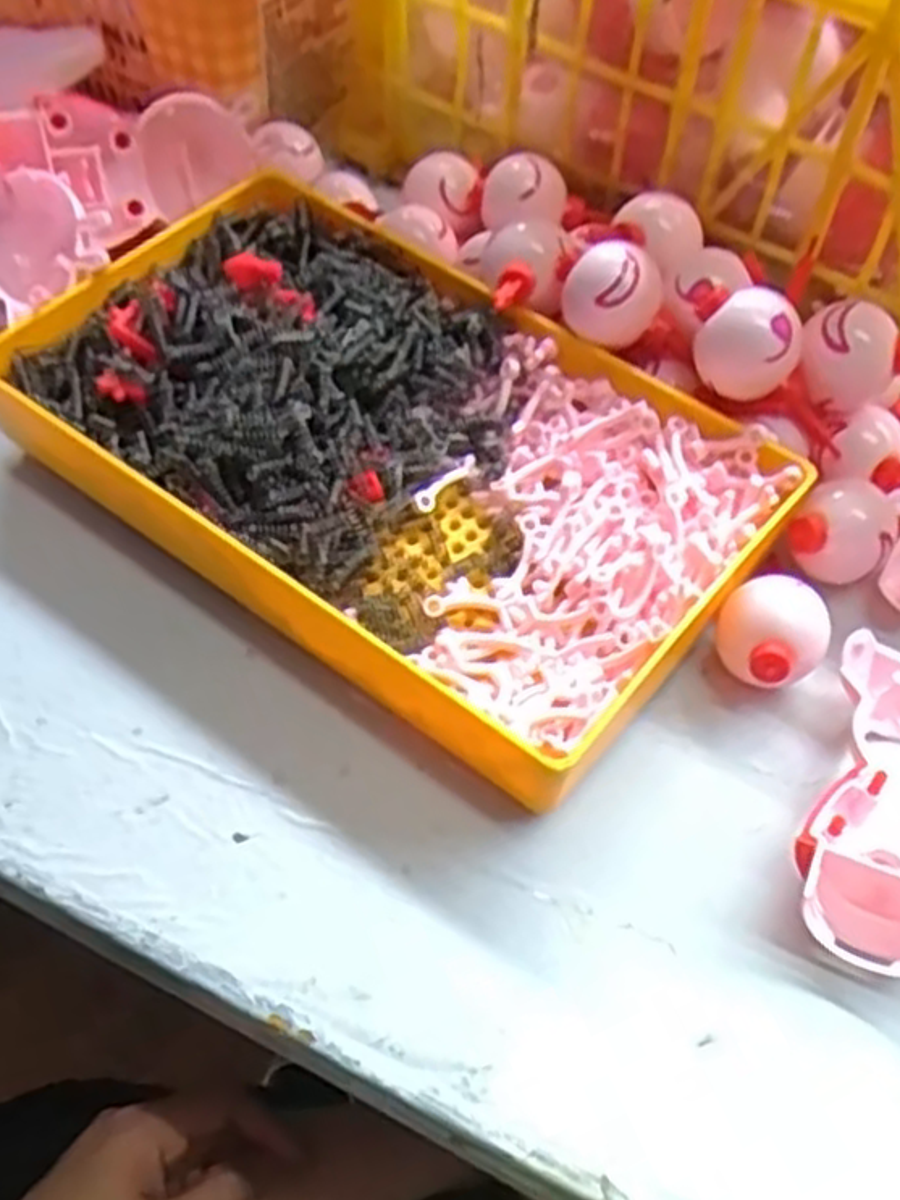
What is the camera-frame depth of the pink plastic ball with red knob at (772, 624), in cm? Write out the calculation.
Edge pixels: (713, 631), (831, 631)
True size parallel to the image plane ~ 3.7 cm
Apparent size = 831 - 713 = 118 px
Focal length ~ 1050 px
Depth = focal length * true size / apparent size = 1050 * 3.7 / 118 = 32.9 cm
